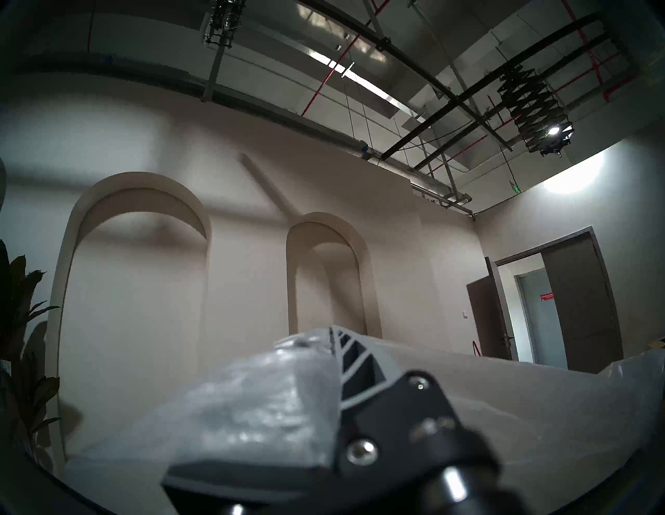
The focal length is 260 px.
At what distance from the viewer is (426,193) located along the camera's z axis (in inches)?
137.01

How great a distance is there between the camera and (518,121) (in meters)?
1.430

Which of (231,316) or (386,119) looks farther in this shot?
(386,119)

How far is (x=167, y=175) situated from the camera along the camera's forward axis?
1.474 meters

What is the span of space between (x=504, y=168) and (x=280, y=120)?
18.304 ft

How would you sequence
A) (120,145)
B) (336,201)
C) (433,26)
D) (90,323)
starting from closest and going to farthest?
1. (90,323)
2. (120,145)
3. (336,201)
4. (433,26)

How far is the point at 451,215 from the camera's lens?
12.016 ft

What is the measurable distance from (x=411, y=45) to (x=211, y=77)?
3533mm

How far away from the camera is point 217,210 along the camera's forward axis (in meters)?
1.586

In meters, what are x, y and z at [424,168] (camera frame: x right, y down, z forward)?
(1.706, -1.572, 4.394)

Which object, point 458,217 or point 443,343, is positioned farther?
point 458,217

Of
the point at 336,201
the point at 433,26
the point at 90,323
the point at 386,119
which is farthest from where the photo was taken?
the point at 386,119

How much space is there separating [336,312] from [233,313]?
87.3 centimetres

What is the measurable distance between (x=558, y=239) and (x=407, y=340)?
263.9 centimetres

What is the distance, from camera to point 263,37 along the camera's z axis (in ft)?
9.930

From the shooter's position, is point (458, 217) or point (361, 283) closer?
point (361, 283)

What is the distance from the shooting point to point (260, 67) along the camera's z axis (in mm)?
3267

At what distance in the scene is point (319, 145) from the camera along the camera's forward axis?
2336 mm

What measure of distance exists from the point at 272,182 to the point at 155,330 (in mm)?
1262

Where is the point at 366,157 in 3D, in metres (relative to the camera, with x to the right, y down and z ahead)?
(0.421, -1.089, 2.738)

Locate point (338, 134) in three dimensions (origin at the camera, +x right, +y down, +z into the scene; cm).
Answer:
(10.5, -127.0, 256.9)

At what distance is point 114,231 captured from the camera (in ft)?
4.501

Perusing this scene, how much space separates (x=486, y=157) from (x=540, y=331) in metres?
4.041
